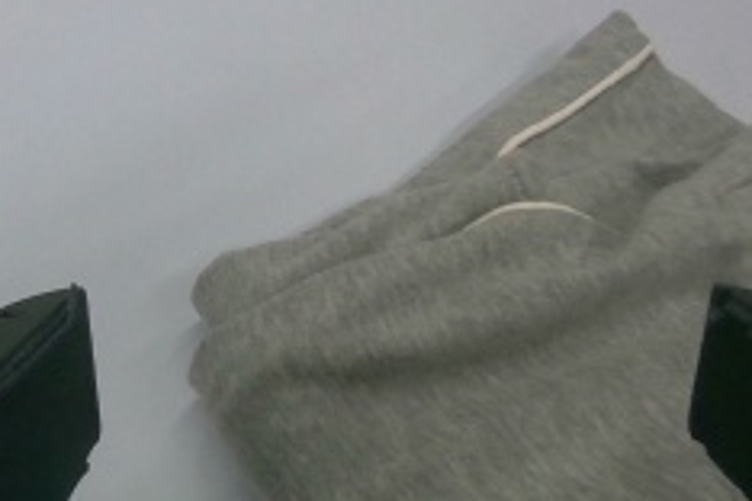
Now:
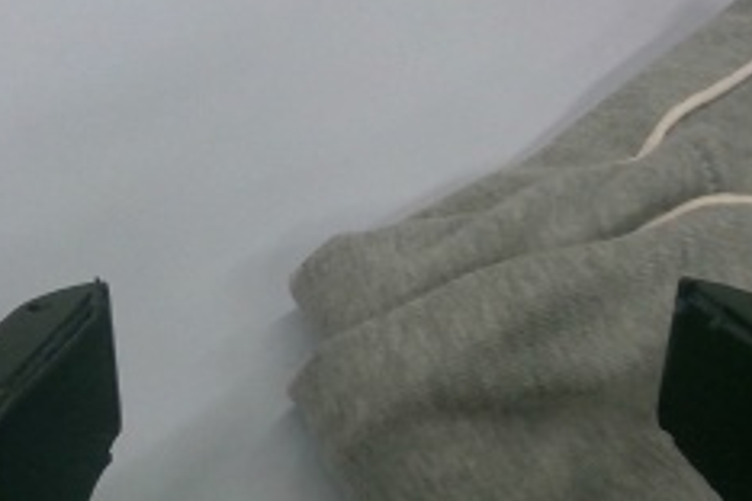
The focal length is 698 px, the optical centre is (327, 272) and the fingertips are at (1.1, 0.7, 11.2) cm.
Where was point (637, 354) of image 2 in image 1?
[445, 327]
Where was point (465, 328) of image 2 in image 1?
[311, 314]
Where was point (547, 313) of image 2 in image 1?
[374, 298]
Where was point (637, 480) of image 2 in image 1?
[457, 427]
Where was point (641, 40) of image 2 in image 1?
[498, 85]
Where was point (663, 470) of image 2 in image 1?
[477, 419]
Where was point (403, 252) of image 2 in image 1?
[274, 261]
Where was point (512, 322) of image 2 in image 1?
[347, 307]
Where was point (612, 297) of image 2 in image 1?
[427, 284]
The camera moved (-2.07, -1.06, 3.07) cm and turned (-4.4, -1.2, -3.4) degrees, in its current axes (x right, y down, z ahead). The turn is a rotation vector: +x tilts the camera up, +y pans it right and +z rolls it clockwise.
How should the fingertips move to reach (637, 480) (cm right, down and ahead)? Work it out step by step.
In image 1: (457, 427)
Lens distortion: small
Without the rotation = (457, 427) rotated by (4.4, 1.2, 3.4) degrees = (462, 380)
Disparity in x = 462 - 637 = -175 px
Pixels from centre = 462 - 327 = 135 px
Depth = (focal length * move right - pixels from centre * move ahead) / disparity = (698 * (-2.07) - 135 * 3.07) / (-175) = (-1444.86 - 414.45) / (-175) = -1859.31 / (-175) = 10.6 cm
Right of the camera = (x - centre x) * depth / focal length = (637 - 327) * 10.6 / 698 = 4.7 cm
Down from the camera = (y - centre y) * depth / focal length = (480 - 272) * 10.6 / 698 = 3.2 cm
Offset = (right, down, depth) - fingertips = (4.7, 3.2, 10.6) - (1.1, 0.7, 11.2) = (3.6, 2.5, -0.6) cm
Would the fingertips close on that exact spot? no
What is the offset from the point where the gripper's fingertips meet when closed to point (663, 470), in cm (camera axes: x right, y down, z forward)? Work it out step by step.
In image 1: (477, 419)
Lens distortion: small
Without the rotation = (477, 419) rotated by (4.4, 1.2, 3.4) degrees = (483, 373)
Disparity in x = 483 - 663 = -180 px
Pixels from centre = 483 - 327 = 156 px
Depth = (focal length * move right - pixels from centre * move ahead) / disparity = (698 * (-2.07) - 156 * 3.07) / (-180) = (-1444.86 - 478.92) / (-180) = -1923.78 / (-180) = 10.7 cm
Right of the camera = (x - centre x) * depth / focal length = (663 - 327) * 10.7 / 698 = 5.2 cm
Down from the camera = (y - centre y) * depth / focal length = (470 - 272) * 10.7 / 698 = 3.0 cm
Offset = (right, down, depth) - fingertips = (5.2, 3.0, 10.7) - (1.1, 0.7, 11.2) = (4.1, 2.3, -0.5) cm
Would the fingertips close on that exact spot? no
